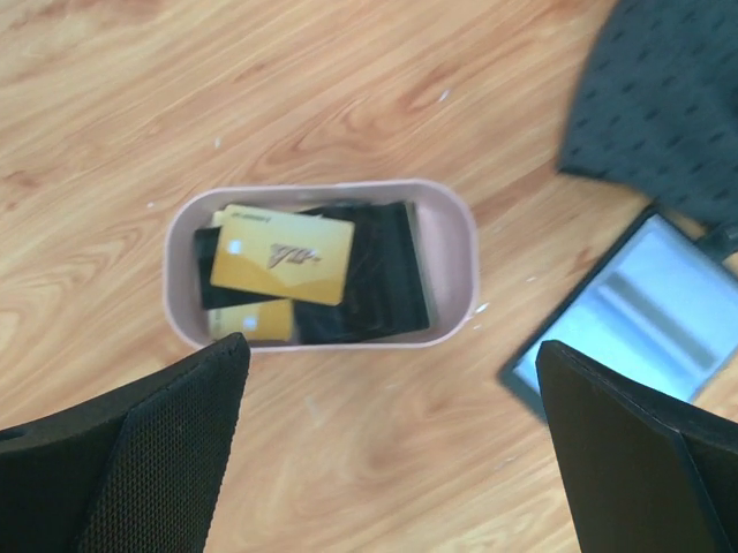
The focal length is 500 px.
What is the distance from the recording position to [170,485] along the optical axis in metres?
0.10

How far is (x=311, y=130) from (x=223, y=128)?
6.5 cm

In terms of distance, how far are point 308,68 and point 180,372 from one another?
304 millimetres

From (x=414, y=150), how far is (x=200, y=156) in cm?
15.3

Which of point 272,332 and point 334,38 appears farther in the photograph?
point 334,38

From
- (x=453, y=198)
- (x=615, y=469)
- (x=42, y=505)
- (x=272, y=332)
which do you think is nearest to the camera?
(x=42, y=505)

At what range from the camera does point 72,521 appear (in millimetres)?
70

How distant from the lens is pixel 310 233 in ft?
1.07

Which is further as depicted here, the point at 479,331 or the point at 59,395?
the point at 59,395

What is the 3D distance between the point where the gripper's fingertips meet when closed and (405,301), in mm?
172

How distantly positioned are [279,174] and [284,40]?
0.10 meters

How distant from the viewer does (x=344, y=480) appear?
1.070 ft

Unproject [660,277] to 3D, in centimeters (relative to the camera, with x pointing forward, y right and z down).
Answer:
(31.3, 19.0, 0.0)

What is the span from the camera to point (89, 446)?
0.245 ft

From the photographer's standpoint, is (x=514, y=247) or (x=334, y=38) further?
(x=334, y=38)

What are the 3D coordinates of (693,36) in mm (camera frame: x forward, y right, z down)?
(317, 215, -159)

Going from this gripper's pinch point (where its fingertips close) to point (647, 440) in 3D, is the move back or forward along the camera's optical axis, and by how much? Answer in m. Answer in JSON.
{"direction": "back", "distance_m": 0.068}

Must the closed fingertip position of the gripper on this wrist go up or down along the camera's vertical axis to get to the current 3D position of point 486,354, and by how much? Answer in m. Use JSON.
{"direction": "down", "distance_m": 0.032}

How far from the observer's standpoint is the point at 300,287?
12.71 inches

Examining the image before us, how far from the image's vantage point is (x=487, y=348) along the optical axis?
32.7 cm

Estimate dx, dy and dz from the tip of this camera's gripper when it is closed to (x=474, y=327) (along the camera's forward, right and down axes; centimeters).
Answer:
(18.0, 6.3, 1.4)

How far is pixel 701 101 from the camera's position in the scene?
0.30 metres

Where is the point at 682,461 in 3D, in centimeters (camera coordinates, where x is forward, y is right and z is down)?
(7.1, 4.7, 2.8)

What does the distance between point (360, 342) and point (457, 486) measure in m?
0.11

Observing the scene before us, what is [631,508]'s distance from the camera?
8.7 centimetres

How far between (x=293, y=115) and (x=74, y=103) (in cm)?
16.5

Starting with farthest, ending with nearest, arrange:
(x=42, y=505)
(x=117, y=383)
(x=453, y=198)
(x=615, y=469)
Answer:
(x=117, y=383), (x=453, y=198), (x=615, y=469), (x=42, y=505)
